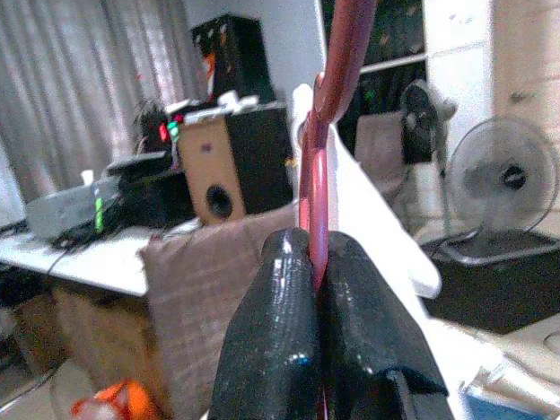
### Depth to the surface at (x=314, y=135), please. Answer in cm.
8.7 cm

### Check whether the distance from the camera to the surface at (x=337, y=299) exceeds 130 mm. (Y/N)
N

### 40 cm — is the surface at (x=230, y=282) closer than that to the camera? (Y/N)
N

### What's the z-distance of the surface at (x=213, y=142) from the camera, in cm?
108.7 cm

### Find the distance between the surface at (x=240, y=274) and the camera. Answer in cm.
60.0 cm

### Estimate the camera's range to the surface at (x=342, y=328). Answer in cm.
6.3 cm

